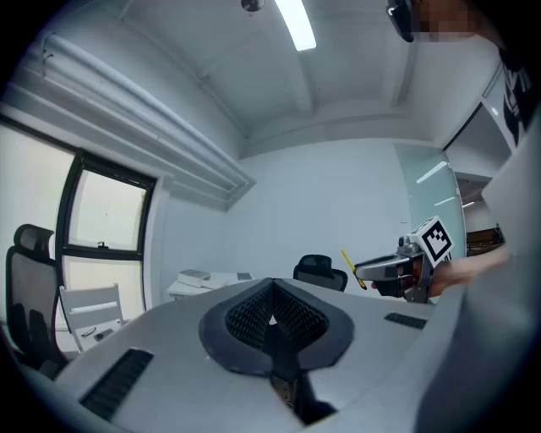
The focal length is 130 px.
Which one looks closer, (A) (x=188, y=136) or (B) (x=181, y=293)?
(B) (x=181, y=293)

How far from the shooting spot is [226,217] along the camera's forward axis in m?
1.949

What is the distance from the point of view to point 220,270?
5.823 ft

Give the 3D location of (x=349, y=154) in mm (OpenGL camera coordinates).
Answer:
(971, 765, -1354)

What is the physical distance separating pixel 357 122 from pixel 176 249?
9.798 ft

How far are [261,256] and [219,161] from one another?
1.264 m

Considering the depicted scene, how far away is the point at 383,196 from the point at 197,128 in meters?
2.309

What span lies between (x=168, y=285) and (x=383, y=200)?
8.190ft

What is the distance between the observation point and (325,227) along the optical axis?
1.328 meters

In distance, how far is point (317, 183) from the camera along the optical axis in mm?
1463

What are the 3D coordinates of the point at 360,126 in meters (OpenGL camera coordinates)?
(1.321, 1.328, -1.435)

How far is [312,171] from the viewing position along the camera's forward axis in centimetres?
151.7

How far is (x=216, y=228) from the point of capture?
5.910ft

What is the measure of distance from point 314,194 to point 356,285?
3.620 ft

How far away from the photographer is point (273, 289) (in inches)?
3.95

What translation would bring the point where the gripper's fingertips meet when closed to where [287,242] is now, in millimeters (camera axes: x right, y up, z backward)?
(184, -258, -1355)

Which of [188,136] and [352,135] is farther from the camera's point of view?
[352,135]

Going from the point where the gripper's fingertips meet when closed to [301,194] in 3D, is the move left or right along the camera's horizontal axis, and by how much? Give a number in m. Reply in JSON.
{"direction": "right", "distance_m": 0.356}

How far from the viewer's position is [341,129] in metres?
1.554

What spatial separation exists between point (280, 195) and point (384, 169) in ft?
4.319

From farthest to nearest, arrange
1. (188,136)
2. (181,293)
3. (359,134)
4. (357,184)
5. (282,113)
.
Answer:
(282,113) → (359,134) → (357,184) → (188,136) → (181,293)

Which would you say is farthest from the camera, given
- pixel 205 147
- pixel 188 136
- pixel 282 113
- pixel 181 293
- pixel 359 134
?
pixel 282 113

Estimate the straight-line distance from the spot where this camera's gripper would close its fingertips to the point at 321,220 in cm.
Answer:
136.3

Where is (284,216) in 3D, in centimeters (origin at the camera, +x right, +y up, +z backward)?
(15.9, -1.5, -154.6)

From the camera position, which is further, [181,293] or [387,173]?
[387,173]

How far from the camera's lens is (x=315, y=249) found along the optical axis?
132.0 centimetres

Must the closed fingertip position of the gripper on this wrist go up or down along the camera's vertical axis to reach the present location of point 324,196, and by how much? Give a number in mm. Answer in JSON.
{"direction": "up", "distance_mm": 274}
